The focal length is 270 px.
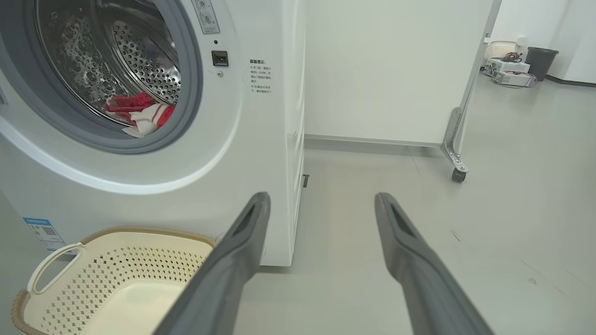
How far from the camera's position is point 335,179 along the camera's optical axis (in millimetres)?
928

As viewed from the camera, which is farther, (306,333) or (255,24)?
(306,333)

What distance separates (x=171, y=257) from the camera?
534 mm

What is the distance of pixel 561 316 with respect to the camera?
19.56 inches

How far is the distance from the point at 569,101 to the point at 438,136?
174.9 cm

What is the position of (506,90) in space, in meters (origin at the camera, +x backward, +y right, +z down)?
(-2.043, 1.665, -0.617)

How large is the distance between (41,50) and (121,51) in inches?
10.88

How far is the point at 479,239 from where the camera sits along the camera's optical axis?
691 millimetres

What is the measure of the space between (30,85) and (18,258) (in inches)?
18.65

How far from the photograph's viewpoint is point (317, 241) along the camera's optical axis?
2.229 ft

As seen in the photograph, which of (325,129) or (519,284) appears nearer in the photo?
(519,284)

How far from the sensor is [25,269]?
1.957ft

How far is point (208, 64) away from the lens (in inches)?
14.83

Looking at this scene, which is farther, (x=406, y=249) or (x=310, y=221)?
(x=310, y=221)

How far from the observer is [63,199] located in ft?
1.67

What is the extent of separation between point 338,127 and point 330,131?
3.7cm

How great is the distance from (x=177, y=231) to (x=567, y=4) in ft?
11.67

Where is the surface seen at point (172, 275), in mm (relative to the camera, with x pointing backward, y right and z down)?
(-553, -258, 223)

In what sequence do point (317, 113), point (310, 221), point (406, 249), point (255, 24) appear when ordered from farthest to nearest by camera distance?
point (317, 113), point (310, 221), point (255, 24), point (406, 249)

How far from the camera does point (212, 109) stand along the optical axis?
1.355 feet

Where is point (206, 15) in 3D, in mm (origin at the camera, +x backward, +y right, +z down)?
(-344, -114, -191)

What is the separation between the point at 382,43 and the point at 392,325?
794mm

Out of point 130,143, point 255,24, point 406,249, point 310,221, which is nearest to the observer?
point 406,249
